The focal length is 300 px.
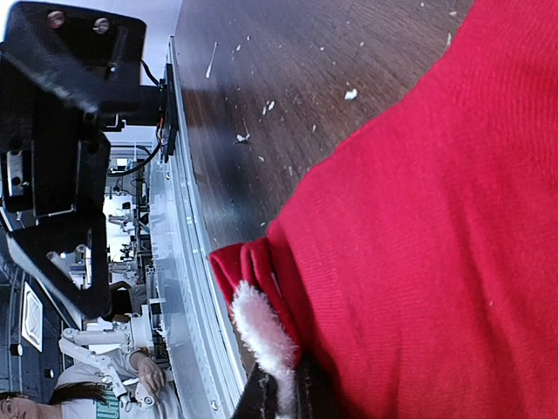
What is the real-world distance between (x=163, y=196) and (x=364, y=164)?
438mm

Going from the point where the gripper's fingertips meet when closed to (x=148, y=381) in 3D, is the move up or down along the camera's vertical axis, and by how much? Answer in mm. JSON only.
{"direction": "down", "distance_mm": 471}

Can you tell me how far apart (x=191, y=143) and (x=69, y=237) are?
0.511ft

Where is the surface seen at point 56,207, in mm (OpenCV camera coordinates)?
(-134, 0, 140)

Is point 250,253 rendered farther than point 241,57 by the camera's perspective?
No

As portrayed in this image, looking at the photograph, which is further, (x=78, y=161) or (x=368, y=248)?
(x=78, y=161)

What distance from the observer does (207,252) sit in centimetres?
22.1

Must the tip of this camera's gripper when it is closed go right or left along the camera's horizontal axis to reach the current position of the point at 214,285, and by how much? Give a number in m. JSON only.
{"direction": "left", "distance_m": 0.051}

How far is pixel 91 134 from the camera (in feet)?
0.45

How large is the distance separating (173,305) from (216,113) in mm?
318

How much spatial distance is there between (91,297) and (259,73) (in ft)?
0.45

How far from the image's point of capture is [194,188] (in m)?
0.25

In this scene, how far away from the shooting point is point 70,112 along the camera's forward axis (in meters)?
0.12

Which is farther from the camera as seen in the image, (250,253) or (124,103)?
(250,253)

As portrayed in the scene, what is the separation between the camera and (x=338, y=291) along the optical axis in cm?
7.0

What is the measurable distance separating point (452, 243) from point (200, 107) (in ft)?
0.79

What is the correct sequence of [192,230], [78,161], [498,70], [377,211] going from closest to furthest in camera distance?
[498,70], [377,211], [78,161], [192,230]

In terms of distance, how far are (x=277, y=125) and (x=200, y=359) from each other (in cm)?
23.9

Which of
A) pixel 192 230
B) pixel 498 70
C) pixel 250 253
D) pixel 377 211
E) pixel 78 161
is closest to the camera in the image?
pixel 498 70

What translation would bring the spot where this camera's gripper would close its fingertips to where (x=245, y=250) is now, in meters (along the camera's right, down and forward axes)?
(-0.014, -0.041, 0.002)

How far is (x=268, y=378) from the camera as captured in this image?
7.4 cm

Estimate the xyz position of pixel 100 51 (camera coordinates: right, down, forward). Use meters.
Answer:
(-0.074, -0.063, 0.093)

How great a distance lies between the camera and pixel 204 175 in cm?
22.1

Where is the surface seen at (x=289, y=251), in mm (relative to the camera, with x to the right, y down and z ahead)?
(2, 14, 91)

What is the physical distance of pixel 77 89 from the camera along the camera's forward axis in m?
0.06

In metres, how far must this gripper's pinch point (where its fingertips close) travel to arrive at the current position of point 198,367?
0.23

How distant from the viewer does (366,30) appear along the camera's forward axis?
0.07m
